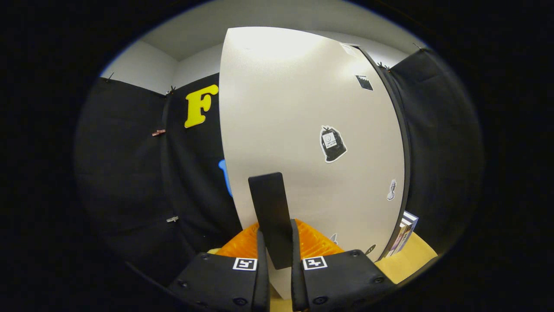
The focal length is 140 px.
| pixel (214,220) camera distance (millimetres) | 732 |
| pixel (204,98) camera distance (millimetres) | 709 |
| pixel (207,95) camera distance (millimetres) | 708 |
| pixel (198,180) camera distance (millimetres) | 728 |
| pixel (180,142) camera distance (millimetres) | 727 |
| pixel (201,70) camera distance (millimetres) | 720 |
